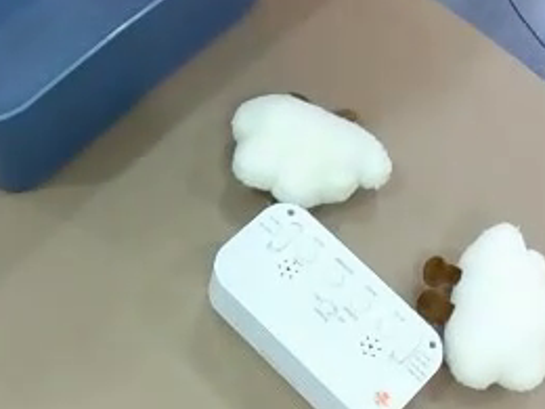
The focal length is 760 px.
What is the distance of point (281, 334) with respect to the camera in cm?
40.6

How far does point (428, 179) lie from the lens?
51.9 cm

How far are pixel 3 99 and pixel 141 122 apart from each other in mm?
98

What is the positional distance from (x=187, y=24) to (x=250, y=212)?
13.3 centimetres

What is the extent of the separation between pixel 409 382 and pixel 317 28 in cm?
28.9

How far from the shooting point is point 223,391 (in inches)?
17.11

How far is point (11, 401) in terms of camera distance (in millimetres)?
415

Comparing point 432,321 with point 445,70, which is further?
point 445,70

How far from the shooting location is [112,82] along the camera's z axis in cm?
46.6

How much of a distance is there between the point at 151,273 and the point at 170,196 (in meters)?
0.056

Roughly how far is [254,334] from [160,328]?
0.199 ft

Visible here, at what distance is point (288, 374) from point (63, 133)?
0.659 feet

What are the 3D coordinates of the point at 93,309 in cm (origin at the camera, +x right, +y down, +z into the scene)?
(-10.8, 6.3, 44.8)

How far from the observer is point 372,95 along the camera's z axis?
0.548 metres

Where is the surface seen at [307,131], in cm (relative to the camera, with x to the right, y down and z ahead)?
(2.2, -4.6, 47.7)

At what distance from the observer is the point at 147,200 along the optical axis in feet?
1.598

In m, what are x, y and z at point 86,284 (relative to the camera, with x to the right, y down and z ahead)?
(-0.114, 0.048, 0.455)

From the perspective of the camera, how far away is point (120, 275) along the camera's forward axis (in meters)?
0.461

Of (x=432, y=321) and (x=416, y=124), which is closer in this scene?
(x=432, y=321)

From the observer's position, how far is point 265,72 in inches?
21.49
